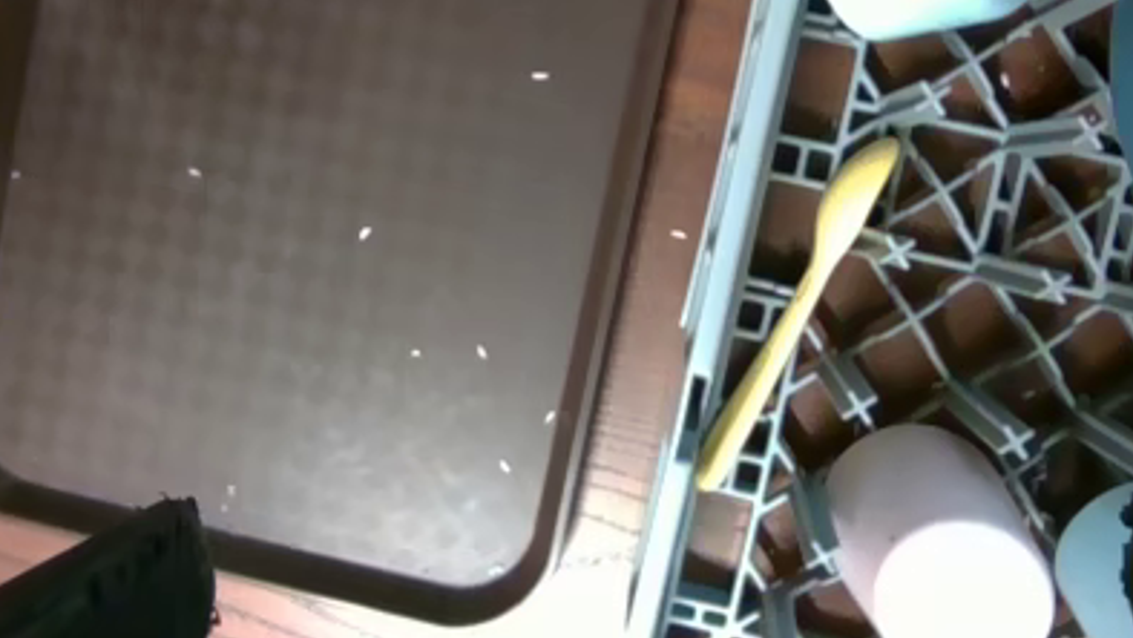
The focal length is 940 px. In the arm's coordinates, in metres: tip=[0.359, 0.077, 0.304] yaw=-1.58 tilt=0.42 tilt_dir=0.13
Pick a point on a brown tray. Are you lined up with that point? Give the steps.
Brown tray: at (314, 211)
Spot straight below the gripper: (695, 333)
Gap right in the picture: about -0.171 m
Gap up in the picture: about 0.042 m
Picture right, in the arm's axes = (cos(yaw), sin(yaw)) = (cos(-1.58), sin(-1.58)) = (-0.009, -1.000)
Picture up, in the arm's axes = (-sin(yaw), cos(yaw)) = (1.000, -0.009)
Move = gap right * picture right + gap up * picture up = -0.171 * (-0.009, -1.000) + 0.042 * (1.000, -0.009) = (0.044, 0.171) m
Target = tip + move = (0.359, 0.077) + (0.044, 0.171) = (0.403, 0.248) m
Distance to move = sqrt(0.044^2 + 0.171^2) = 0.177 m
Lined up (within 0.02 m)? 0.177 >= 0.02, so no
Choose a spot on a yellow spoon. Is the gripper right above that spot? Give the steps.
Yellow spoon: at (797, 311)
Spot straight below the gripper: (695, 333)
Gap right in the picture: about 0.040 m
Gap up in the picture: about 0.002 m
Picture right, in the arm's axes = (cos(yaw), sin(yaw)) = (cos(-1.58), sin(-1.58)) = (-0.009, -1.000)
Picture up, in the arm's axes = (-sin(yaw), cos(yaw)) = (1.000, -0.009)
Move = gap right * picture right + gap up * picture up = 0.040 * (-0.009, -1.000) + 0.002 * (1.000, -0.009) = (0.002, -0.040) m
Target = tip + move = (0.359, 0.077) + (0.002, -0.040) = (0.361, 0.037) m
Distance to move = sqrt(0.002^2 + (-0.040)^2) = 0.040 m
Lined up (within 0.02 m)? 0.040 >= 0.02, so no
